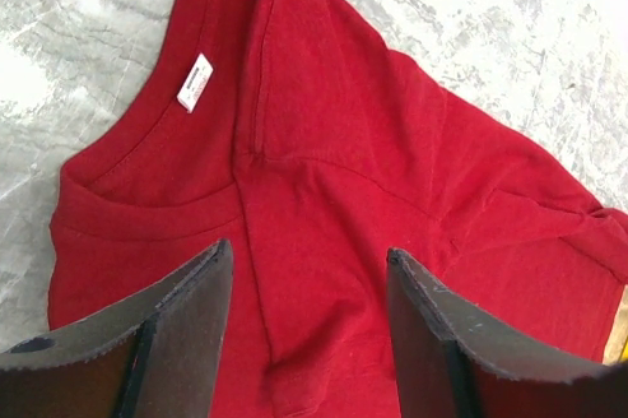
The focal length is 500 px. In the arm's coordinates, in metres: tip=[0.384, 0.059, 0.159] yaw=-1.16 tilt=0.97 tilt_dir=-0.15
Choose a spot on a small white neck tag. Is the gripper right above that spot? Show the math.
Small white neck tag: pixel (200, 73)
Going straight down, the gripper lands at: (155, 206)
Gap right in the picture ≈ 0.025 m
Gap up in the picture ≈ 0.069 m
Picture right, in the arm's axes = (cos(yaw), sin(yaw)) = (cos(-1.16), sin(-1.16)) = (0.399, -0.917)
Picture up, in the arm's axes = (-sin(yaw), cos(yaw)) = (0.917, 0.399)
Move = gap right × picture right + gap up × picture up = 0.025 × (0.399, -0.917) + 0.069 × (0.917, 0.399) = (0.073, 0.005) m
New position = tip + move = (0.384, 0.059) + (0.073, 0.005) = (0.457, 0.064) m
Distance to move = √(0.073² + 0.005²) = 0.073 m
Lined up (within 0.02 m)? 0.073 ≥ 0.02, so no
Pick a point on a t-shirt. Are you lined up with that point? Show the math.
T-shirt: pixel (320, 153)
Going straight down, the gripper lands at: (155, 206)
Gap right in the picture ≈ 0.102 m
Gap up in the picture ≈ 0.026 m
Picture right, in the arm's axes = (cos(yaw), sin(yaw)) = (cos(-1.16), sin(-1.16)) = (0.399, -0.917)
Picture up, in the arm's axes = (-sin(yaw), cos(yaw)) = (0.917, 0.399)
Move = gap right × picture right + gap up × picture up = 0.102 × (0.399, -0.917) + 0.026 × (0.917, 0.399) = (0.065, -0.083) m
New position = tip + move = (0.384, 0.059) + (0.065, -0.083) = (0.449, -0.024) m
Distance to move = √(0.065² + (-0.083)²) = 0.105 m
Lined up (within 0.02 m)? 0.105 ≥ 0.02, so no
